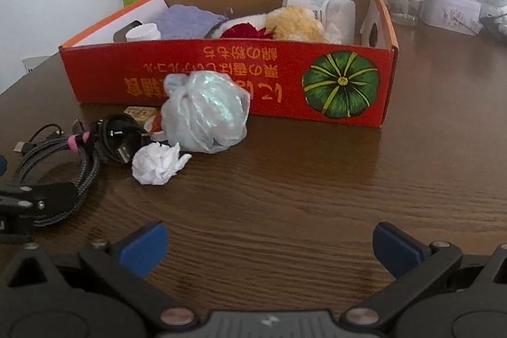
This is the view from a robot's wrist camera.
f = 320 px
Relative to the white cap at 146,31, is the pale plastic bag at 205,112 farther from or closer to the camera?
closer
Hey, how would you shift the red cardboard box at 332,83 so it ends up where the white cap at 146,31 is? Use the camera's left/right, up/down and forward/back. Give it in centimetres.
left 18 / up 8 / forward 8
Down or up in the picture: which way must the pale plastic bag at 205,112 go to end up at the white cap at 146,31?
up
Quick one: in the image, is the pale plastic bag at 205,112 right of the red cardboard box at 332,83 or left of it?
left
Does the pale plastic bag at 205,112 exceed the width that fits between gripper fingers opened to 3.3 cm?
yes
